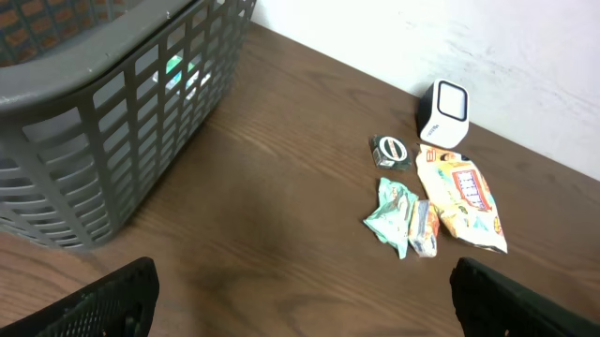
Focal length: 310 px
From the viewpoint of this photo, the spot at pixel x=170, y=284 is 335 mm away.
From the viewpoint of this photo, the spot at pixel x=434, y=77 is 695 mm away.
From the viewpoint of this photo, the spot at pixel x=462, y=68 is 666 mm away.
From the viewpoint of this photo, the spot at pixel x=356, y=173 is 522 mm away.
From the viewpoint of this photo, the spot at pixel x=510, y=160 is 712 mm away.
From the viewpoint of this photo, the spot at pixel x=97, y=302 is 72 mm away.
